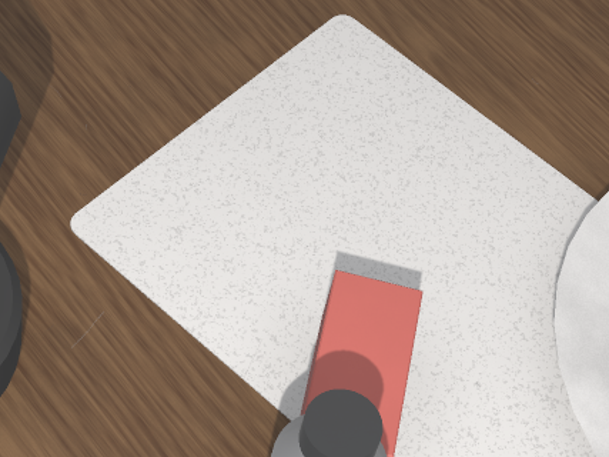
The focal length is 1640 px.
### What's the distance from my viewpoint to the spot at pixel column 572, row 334?
~75.8 centimeters

### how much behind the spot at pixel column 331, row 374 is the spot at pixel column 301, row 80
~14.6 centimeters

### Tell me how far into the scene the spot at pixel column 507, row 192 sits, measured from the camera.
~81.8 centimeters

### depth of the spot at pixel column 180, row 324
~74.7 centimeters

### Checking: how far is the spot at pixel column 166, row 226 from my camera right now?
~77.6 centimeters

### Estimate how far the spot at pixel column 77, row 9 lies from the spot at pixel column 572, row 334 in the physical scene.
~30.5 centimeters

### Please report the distance between the lens and the spot at pixel column 77, row 9.
~84.7 centimeters

